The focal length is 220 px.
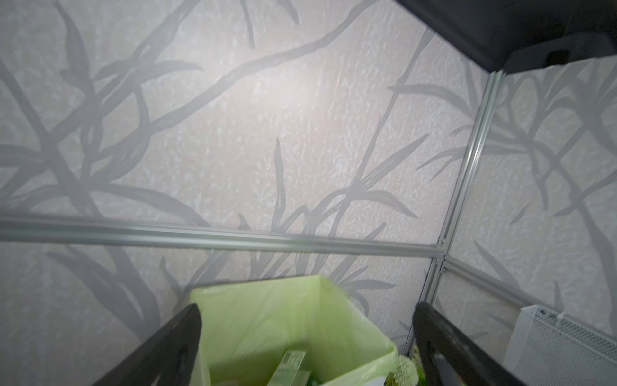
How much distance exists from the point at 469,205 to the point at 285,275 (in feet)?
2.07

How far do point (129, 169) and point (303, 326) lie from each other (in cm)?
46.8

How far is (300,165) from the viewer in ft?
1.63

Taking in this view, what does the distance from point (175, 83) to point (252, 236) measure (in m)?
0.30

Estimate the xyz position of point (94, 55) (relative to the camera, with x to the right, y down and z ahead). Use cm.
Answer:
(-31.8, -19.0, 32.2)

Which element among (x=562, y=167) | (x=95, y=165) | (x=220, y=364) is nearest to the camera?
(x=95, y=165)

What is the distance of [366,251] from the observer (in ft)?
2.00

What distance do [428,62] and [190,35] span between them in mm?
566

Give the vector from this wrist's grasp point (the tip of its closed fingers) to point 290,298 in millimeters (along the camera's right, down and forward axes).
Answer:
(-37, 167, 381)

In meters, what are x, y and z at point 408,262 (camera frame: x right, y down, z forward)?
(0.340, 0.222, 0.727)

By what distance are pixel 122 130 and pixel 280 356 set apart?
1.718ft

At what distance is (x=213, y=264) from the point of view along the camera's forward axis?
1.521 feet

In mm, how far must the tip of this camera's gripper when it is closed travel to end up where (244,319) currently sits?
395

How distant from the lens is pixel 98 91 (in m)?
0.33

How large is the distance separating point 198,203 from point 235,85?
22.4 centimetres

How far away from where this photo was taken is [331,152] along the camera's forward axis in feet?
1.72

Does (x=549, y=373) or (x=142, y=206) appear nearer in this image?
(x=142, y=206)

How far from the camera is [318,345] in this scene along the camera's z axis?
489 mm

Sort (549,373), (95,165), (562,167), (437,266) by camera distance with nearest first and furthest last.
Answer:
(95,165)
(549,373)
(562,167)
(437,266)

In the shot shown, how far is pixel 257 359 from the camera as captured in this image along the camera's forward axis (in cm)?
46.0

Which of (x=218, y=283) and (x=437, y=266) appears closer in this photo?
(x=218, y=283)

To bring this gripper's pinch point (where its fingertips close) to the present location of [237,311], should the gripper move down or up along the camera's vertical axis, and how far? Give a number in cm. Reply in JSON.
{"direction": "down", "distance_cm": 16.0}

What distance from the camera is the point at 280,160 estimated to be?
0.48m

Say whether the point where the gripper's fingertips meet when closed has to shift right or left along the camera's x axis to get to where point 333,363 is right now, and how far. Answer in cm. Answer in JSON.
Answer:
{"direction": "right", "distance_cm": 5.4}

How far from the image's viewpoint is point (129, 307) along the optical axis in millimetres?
413

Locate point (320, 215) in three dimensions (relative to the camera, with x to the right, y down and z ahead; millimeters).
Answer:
(33, 55, 548)
